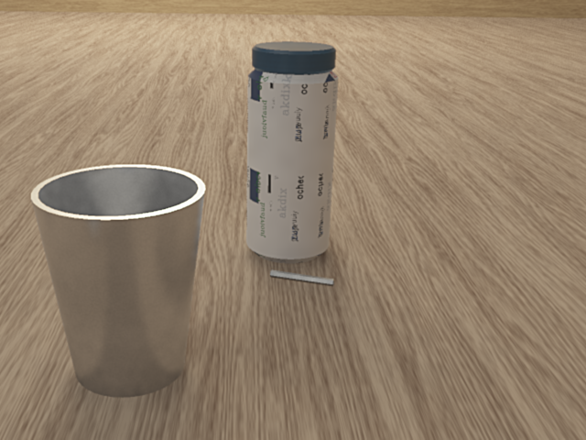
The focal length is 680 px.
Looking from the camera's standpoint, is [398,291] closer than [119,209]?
No

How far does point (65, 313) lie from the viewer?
0.315m

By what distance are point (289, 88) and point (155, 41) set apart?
138.6 cm

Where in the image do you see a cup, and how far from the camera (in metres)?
(123, 270), 0.294 metres

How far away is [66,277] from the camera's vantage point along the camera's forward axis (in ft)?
0.987

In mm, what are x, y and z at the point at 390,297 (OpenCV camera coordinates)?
(62, 50, 438)

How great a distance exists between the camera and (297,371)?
1.165 feet

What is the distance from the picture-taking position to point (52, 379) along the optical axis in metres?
0.339

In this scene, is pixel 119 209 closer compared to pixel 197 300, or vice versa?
pixel 119 209

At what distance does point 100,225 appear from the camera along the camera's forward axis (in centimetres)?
28.2

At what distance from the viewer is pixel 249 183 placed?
1.551 feet

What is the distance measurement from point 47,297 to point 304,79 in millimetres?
213

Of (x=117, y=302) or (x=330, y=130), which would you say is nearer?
(x=117, y=302)

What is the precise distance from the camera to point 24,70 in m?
1.250

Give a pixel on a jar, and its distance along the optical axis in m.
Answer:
[290,149], 0.445 m

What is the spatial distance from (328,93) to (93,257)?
8.34 inches

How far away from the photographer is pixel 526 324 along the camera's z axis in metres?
0.413

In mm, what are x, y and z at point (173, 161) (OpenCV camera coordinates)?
(-126, -61, 710)

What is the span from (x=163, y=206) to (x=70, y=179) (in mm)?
49
